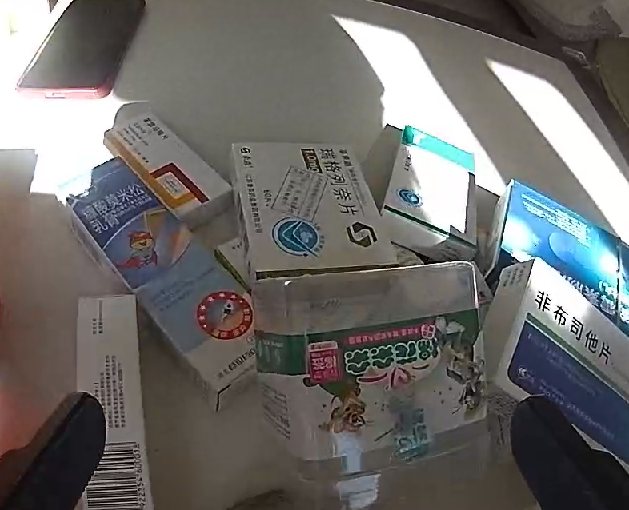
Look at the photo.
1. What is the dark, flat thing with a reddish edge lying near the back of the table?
A smartphone
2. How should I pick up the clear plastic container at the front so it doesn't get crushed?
Grip its sides gently
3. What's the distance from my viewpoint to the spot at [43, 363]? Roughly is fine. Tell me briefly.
0.20 m, roughly.
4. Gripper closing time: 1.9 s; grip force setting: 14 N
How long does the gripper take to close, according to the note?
The gripper takes 1.9 s to close.
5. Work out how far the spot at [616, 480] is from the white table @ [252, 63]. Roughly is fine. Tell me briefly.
The distance is about 0.39 m.
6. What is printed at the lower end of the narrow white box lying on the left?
It has a barcode made of black lines with digits alongside it.
